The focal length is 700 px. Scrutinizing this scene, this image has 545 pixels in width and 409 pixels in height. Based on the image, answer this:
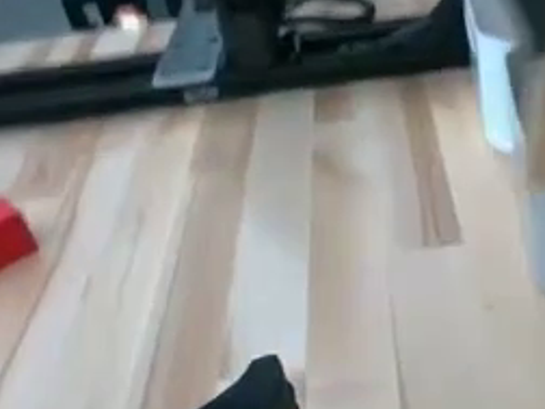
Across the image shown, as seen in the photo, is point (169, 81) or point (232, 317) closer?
point (232, 317)

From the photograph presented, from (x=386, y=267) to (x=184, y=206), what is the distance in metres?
0.15

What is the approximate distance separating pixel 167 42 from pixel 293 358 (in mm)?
433

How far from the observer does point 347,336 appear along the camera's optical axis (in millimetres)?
345

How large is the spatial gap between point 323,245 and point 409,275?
5.9cm

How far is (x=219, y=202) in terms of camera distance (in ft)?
1.53

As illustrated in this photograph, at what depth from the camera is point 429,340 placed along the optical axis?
33.0 centimetres

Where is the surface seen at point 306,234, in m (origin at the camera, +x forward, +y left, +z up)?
(0.419, -0.021, -0.018)

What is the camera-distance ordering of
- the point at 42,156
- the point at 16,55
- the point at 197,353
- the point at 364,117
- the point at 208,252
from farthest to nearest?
the point at 16,55
the point at 42,156
the point at 364,117
the point at 208,252
the point at 197,353

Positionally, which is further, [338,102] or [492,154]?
[338,102]

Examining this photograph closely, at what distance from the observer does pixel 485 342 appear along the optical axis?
32.0 cm

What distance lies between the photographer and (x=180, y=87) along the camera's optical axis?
0.58 meters

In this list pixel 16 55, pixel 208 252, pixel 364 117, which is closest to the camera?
pixel 208 252

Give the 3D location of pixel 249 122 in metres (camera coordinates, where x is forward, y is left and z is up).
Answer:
(0.546, 0.015, 0.061)

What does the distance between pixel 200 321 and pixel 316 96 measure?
0.24 metres

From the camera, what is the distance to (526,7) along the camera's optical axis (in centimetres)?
18.4

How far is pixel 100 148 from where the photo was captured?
558 millimetres

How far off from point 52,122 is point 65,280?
0.706 ft

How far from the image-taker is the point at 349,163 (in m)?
0.47

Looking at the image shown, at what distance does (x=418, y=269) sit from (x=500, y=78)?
128 millimetres

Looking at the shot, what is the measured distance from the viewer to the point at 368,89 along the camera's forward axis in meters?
0.55

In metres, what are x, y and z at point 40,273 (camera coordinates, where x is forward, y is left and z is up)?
(0.443, 0.137, -0.043)

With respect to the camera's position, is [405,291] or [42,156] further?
[42,156]
